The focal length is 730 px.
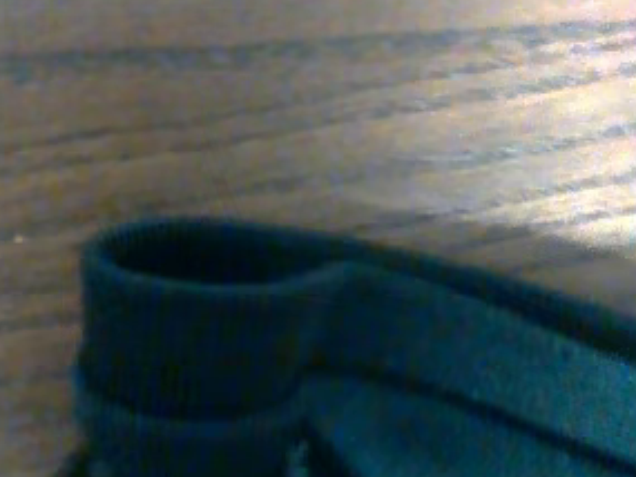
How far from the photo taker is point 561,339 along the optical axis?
0.10 m

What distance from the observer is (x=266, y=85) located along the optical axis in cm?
9.4

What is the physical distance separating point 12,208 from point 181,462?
38 millimetres

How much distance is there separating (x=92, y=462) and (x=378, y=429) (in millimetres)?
41

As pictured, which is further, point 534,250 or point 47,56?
point 534,250

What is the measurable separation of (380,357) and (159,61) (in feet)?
0.16

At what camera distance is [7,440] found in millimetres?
92

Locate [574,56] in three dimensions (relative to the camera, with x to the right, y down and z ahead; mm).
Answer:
(35, -25, 106)

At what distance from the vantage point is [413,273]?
101 mm

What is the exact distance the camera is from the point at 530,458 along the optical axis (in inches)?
4.28

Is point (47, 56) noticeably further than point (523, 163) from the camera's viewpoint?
No

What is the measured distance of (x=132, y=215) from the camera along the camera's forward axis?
9.2 centimetres

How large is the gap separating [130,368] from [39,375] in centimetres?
2.0

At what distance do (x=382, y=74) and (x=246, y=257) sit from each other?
31 millimetres

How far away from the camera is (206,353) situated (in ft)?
0.26

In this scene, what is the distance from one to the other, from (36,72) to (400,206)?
51 millimetres

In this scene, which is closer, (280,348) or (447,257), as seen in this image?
(280,348)

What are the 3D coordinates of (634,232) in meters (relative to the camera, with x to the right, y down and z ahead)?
(0.045, -0.001, 0.113)

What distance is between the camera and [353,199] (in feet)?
0.33

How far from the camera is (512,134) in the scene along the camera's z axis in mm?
105

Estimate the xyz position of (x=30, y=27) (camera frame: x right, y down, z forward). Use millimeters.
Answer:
(-36, -26, 85)
